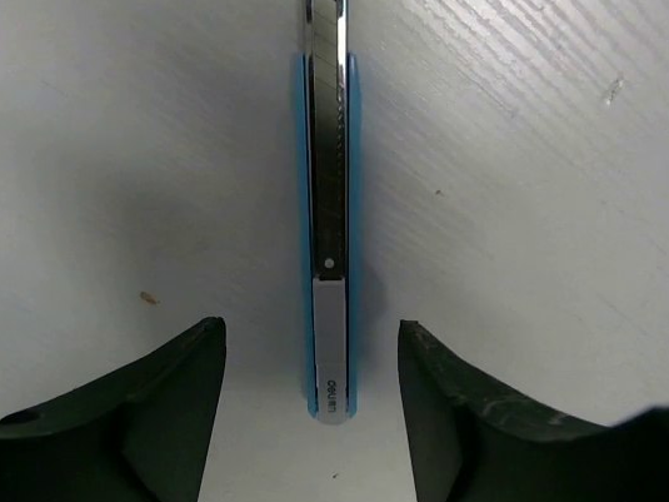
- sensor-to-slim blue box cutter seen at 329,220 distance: 14 cm
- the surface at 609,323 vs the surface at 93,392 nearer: the surface at 93,392
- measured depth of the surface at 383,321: 17 cm
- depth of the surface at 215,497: 21 cm
